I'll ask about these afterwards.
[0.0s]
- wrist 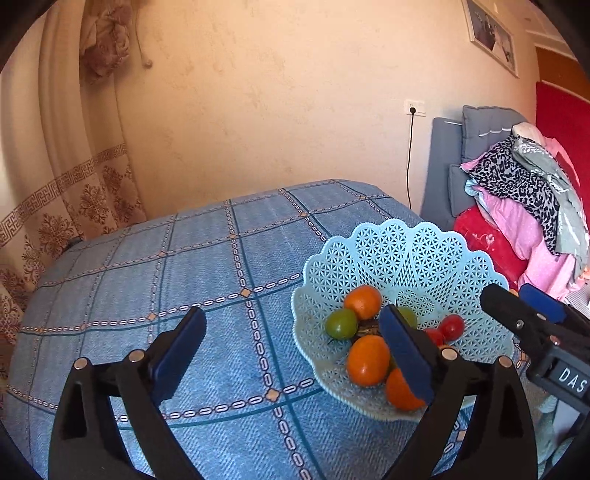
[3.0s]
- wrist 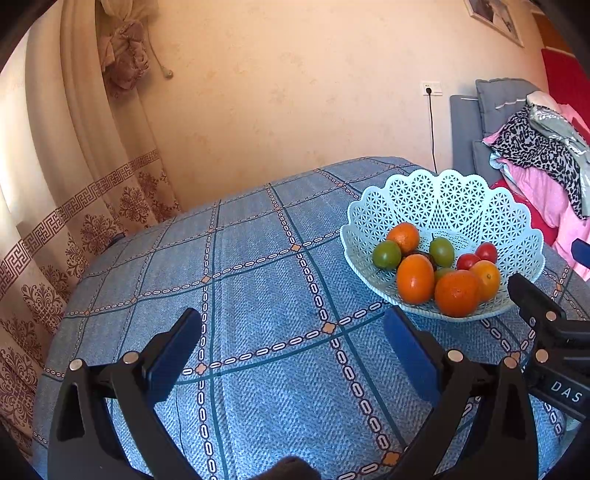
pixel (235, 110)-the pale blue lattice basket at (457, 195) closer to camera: The pale blue lattice basket at (457, 195)
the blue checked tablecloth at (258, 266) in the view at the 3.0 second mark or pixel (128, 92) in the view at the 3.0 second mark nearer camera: The blue checked tablecloth at (258, 266) in the view at the 3.0 second mark
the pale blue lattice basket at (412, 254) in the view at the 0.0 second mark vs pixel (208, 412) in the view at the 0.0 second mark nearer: Pixel (208, 412) in the view at the 0.0 second mark
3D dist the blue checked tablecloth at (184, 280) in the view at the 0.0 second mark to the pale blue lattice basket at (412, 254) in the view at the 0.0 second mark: 29.8 cm
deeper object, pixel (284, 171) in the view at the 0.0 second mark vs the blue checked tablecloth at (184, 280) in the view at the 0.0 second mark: Pixel (284, 171) in the view at the 0.0 second mark
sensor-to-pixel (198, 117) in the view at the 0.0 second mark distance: 82.7 cm
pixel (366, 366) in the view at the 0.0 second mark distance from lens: 14.1 cm
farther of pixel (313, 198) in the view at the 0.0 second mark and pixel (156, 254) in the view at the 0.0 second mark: Pixel (313, 198) in the view at the 0.0 second mark
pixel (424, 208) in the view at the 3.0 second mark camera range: 25.9 cm
